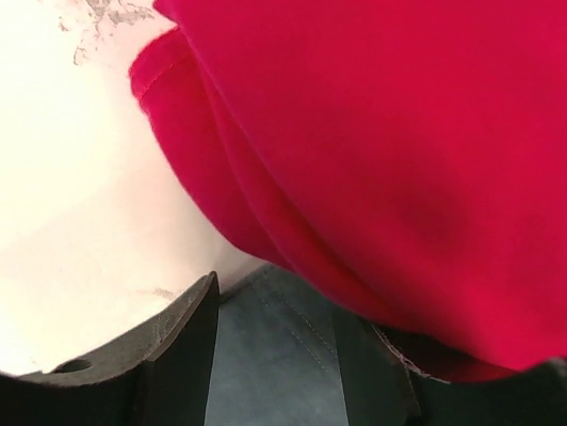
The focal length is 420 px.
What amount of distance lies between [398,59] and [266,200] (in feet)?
0.12

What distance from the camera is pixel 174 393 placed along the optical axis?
0.09 meters

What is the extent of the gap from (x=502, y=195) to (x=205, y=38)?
6.4 cm

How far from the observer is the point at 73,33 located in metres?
0.15

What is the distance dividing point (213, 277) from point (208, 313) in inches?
0.73

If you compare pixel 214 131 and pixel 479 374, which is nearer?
pixel 479 374

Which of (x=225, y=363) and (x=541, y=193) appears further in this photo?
(x=225, y=363)

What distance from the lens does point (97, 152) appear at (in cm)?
15.2

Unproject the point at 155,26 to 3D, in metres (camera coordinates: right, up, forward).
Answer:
(-0.046, 0.066, 0.149)

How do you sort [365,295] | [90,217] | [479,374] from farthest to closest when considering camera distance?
[90,217] > [365,295] > [479,374]

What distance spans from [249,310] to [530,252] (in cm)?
10.2

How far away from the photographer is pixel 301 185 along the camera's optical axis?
81 mm

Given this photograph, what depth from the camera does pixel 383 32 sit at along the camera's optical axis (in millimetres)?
77

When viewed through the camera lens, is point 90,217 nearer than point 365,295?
No

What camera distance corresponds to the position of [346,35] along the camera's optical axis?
78mm

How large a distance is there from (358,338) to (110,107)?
0.12 m

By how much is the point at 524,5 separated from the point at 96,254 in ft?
0.48

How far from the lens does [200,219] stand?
0.505 feet

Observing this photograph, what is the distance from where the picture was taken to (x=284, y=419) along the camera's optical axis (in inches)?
6.25

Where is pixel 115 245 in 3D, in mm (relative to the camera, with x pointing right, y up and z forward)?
(-63, -12, 154)

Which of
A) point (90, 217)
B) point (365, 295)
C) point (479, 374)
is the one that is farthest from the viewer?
point (90, 217)

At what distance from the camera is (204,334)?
0.12m

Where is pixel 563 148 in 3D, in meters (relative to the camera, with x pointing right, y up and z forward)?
(0.051, 0.012, 0.077)
